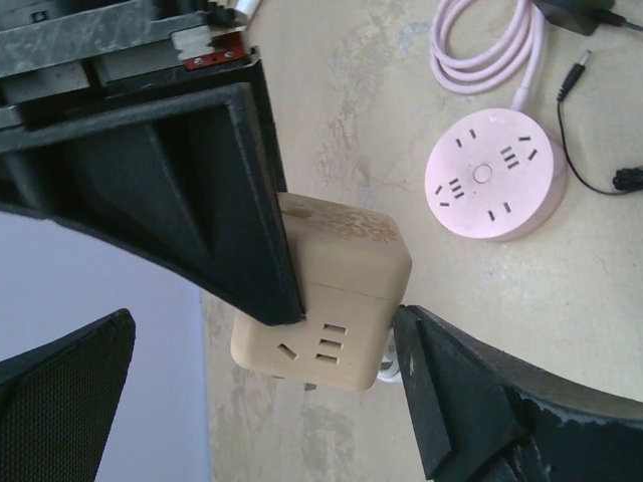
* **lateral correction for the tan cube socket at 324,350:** right by 2 cm
